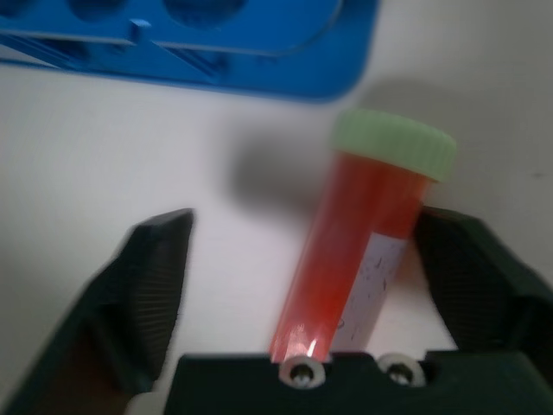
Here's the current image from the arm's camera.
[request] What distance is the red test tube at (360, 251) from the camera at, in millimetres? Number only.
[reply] 93
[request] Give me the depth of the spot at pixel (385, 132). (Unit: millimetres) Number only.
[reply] 86
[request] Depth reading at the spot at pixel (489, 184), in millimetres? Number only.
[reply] 105
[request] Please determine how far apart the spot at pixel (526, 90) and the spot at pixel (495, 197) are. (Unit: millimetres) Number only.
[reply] 33
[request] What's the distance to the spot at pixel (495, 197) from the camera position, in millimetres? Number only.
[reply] 105
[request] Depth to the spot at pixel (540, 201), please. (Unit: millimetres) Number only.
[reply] 102
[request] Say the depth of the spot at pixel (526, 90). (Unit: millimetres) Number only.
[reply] 102
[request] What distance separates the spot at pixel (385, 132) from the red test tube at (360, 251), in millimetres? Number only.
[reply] 32
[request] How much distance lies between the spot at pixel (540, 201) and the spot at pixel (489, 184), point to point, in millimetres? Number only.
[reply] 15
